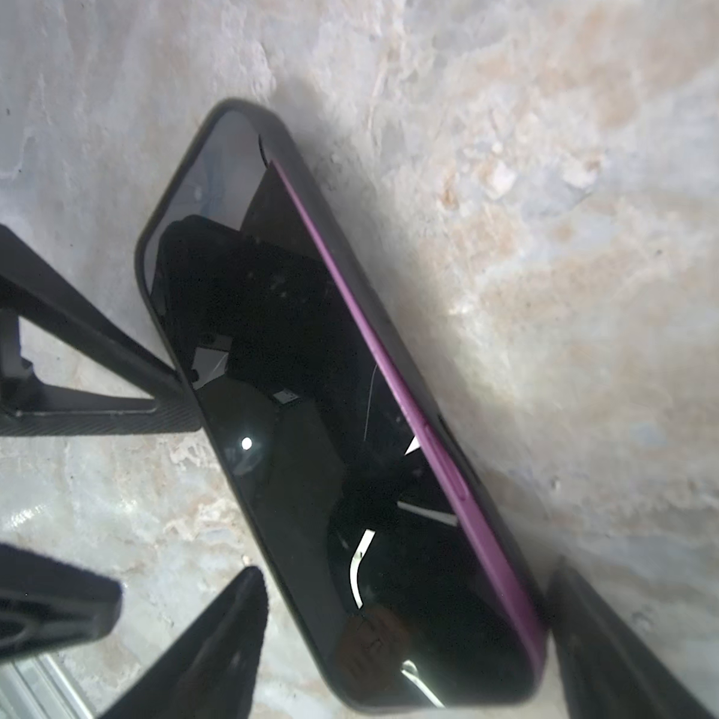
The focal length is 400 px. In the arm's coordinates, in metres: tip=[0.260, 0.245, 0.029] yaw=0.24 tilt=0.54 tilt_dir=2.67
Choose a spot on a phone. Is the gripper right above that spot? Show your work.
Phone: pixel (403, 577)
Spot straight below the gripper: (404, 587)
Gap right in the image ≈ 0.000 m
Gap up in the image ≈ 0.002 m
Image right, in the arm's axes = (cos(yaw), sin(yaw)) = (cos(0.24), sin(0.24)) = (0.971, 0.238)
Image up, in the arm's axes = (-sin(yaw), cos(yaw)) = (-0.238, 0.971)
Move = gap right × image right + gap up × image up = 0.000 × (0.971, 0.238) + 0.002 × (-0.238, 0.971) = (0.000, 0.002) m
Target = tip + move = (0.260, 0.245) + (0.000, 0.002) = (0.260, 0.247) m
Distance to move = √(0.000² + 0.002²) = 0.002 m
Lined up (within 0.02 m)? 0.002 < 0.02, so yes
